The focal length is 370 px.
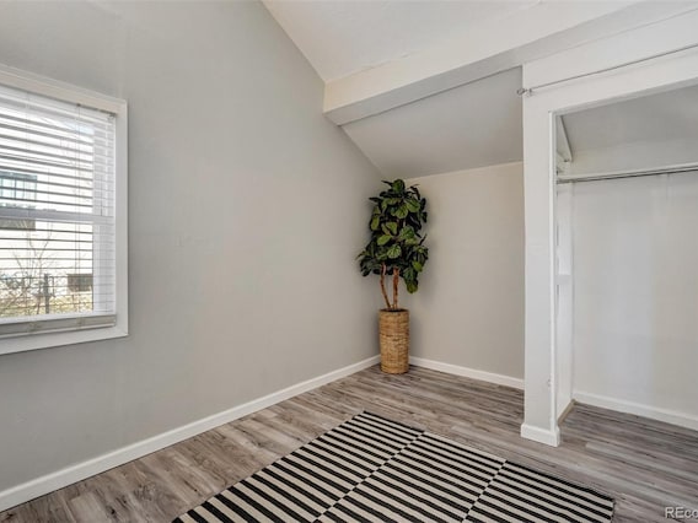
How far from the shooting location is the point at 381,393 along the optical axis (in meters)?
3.20

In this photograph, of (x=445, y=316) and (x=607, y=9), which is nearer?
(x=607, y=9)

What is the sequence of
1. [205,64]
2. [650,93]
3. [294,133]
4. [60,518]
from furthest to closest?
[294,133], [205,64], [650,93], [60,518]

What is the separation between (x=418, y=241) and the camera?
384cm

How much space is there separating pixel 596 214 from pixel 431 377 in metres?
2.02

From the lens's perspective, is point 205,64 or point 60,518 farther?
point 205,64

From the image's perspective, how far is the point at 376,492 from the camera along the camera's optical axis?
72.9 inches

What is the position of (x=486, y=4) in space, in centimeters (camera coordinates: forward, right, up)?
(228, 84, 158)

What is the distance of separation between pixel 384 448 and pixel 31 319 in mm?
2003

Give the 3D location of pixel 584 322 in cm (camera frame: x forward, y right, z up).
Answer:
(299, 190, -49)

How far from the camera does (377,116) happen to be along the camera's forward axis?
3272mm

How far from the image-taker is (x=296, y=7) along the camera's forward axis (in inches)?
109

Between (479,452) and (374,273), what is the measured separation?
2.07m

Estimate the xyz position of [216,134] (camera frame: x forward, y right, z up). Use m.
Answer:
(2.56, -0.91, 0.88)

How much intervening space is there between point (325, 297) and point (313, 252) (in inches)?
17.5

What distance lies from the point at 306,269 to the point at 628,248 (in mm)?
2519

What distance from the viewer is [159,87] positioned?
227 cm

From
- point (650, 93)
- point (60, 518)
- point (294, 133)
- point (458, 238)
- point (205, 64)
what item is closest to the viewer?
point (60, 518)

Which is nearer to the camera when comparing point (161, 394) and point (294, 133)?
point (161, 394)

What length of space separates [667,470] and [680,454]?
0.87ft

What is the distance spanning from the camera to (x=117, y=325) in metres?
2.08

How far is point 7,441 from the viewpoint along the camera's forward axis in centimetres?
175

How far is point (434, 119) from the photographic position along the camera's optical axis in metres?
3.10
